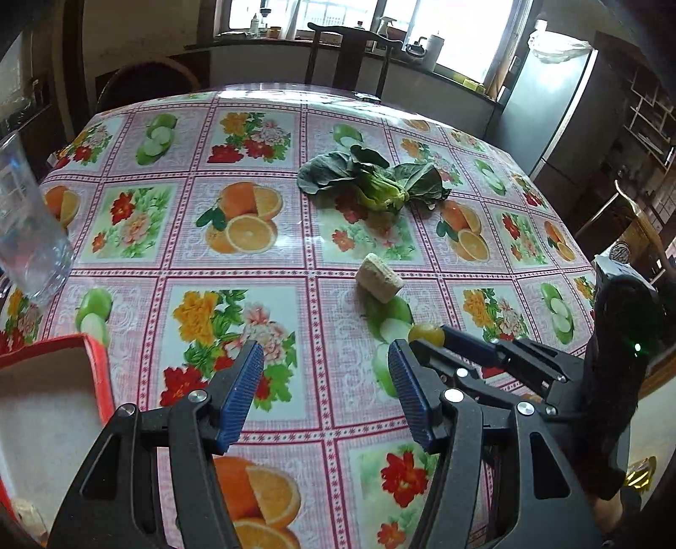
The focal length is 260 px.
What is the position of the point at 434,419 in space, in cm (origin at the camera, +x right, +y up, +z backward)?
(3.3, -4.4, -6.6)

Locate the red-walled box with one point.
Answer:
(99, 375)

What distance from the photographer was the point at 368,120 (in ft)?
1.08

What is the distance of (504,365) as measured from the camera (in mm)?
145

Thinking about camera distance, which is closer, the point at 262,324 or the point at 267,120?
the point at 262,324

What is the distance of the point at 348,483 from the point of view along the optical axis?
12.5 centimetres

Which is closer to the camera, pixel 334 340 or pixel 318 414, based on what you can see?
pixel 318 414

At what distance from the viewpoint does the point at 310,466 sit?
5.08 inches

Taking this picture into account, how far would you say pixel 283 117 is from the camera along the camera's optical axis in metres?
0.29

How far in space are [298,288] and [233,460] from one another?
134mm

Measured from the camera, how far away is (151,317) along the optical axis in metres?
0.16

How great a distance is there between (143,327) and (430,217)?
0.30 metres

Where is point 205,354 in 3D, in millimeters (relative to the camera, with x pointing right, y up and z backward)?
(-82, -52, -158)

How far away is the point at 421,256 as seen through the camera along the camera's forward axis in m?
0.24

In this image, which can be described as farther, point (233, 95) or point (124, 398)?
point (233, 95)

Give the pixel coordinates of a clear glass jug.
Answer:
(25, 220)

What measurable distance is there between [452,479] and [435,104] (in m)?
1.69

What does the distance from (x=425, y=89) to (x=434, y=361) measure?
61.65 inches

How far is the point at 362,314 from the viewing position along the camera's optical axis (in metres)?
0.20
